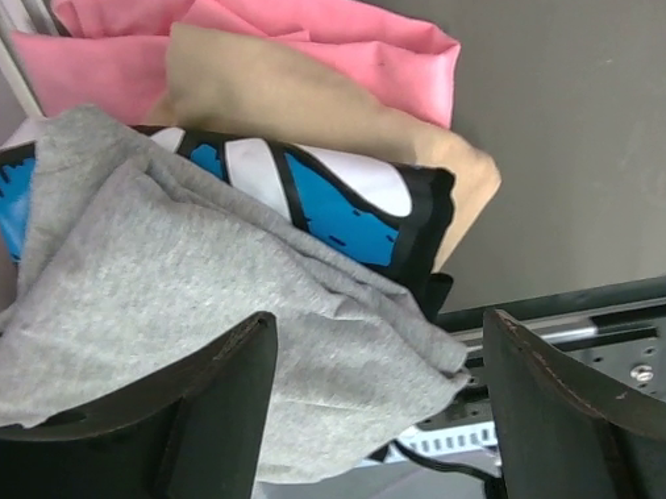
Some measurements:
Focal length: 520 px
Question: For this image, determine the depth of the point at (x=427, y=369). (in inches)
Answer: Roughly 9.3 in from the viewpoint.

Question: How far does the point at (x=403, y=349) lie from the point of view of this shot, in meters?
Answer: About 0.233 m from the camera.

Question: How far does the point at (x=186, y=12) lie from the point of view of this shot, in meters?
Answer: Somewhere near 0.251 m.

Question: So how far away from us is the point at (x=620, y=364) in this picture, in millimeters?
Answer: Its depth is about 388 mm.

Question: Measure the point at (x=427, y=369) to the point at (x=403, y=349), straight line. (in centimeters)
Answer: 1.6 cm

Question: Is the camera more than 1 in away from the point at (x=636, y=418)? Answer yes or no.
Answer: yes

